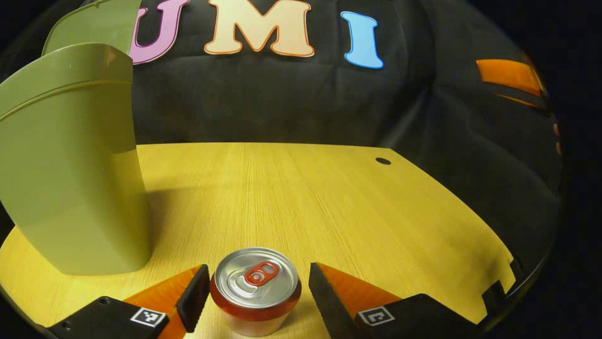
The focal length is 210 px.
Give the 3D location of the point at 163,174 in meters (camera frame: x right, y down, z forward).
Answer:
(-0.317, 0.011, 0.395)

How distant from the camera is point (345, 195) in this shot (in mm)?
424

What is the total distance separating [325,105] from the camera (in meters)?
0.645

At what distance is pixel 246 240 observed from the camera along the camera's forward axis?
0.267 meters

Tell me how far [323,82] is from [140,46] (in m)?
0.630

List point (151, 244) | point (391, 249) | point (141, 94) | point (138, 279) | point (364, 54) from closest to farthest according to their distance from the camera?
point (138, 279) < point (151, 244) < point (391, 249) < point (141, 94) < point (364, 54)

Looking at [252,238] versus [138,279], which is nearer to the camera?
[138,279]

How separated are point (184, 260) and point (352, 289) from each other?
222 millimetres

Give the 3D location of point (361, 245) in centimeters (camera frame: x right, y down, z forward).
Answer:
(10.1, 13.2, 29.0)

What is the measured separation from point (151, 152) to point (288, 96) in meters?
0.483

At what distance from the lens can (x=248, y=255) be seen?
0.120 meters

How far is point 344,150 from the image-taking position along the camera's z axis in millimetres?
680

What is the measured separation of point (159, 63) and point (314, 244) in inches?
27.56

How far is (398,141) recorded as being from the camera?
0.751 metres

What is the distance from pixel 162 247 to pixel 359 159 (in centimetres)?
58.6

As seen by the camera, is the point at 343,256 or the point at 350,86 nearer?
the point at 343,256

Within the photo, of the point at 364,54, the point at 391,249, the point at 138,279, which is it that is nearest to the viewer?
the point at 138,279

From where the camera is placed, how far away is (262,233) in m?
0.288

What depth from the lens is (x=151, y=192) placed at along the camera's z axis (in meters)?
0.328

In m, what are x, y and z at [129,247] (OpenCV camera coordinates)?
(-0.195, 0.103, 0.156)

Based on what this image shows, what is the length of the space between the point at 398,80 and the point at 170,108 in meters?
0.804

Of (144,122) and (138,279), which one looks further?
(144,122)

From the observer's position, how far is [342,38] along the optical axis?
1.790 ft
